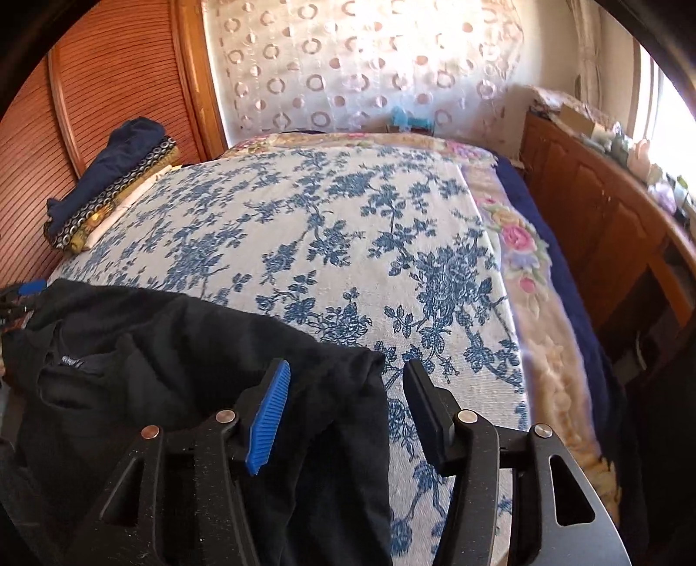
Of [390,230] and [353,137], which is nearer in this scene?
[390,230]

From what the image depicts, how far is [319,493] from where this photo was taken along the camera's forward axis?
0.100 metres

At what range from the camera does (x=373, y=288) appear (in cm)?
18.5

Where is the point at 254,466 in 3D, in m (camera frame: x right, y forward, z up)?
(-0.025, 0.063, -0.046)

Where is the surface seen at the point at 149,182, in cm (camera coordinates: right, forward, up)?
(-36.4, 38.0, 21.7)

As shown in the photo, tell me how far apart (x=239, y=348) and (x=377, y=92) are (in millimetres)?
2018

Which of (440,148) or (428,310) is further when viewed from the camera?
(440,148)

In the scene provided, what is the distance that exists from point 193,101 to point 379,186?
4.439 ft

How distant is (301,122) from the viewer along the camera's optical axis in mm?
1768

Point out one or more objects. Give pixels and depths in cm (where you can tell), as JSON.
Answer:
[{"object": "long brown wooden cabinet", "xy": [600, 218]}, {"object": "big bed", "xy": [305, 227], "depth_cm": 23.6}, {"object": "thin curtain", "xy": [370, 65], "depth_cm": 135.7}, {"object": "ribbed wooden door", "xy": [118, 87]}]

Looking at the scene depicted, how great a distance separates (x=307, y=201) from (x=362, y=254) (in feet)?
0.332

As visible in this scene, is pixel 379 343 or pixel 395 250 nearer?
pixel 379 343

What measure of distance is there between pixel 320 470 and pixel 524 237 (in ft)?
2.469

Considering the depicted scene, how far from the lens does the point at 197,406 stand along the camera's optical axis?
0.406ft

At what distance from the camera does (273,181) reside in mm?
304

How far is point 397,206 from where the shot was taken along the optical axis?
0.249 metres

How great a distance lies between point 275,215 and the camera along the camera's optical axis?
0.833 feet

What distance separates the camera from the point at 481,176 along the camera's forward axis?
91.3cm
